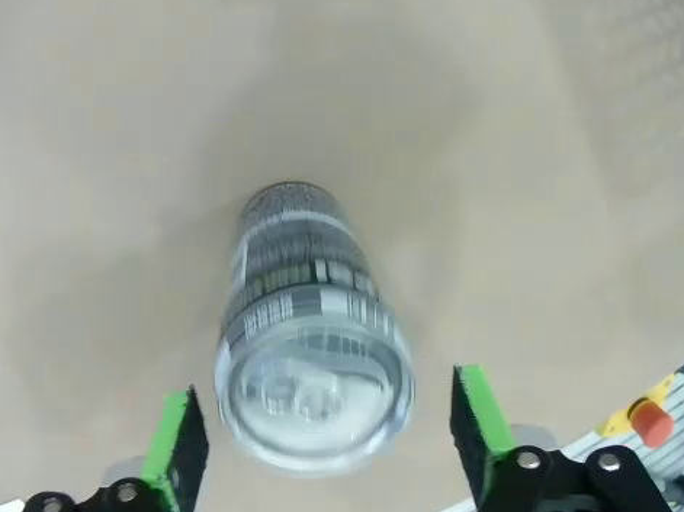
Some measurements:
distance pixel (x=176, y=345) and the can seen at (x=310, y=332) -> 17.1 cm
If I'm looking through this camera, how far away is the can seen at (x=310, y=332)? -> 13.2 cm
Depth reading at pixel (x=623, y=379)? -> 33.9 cm
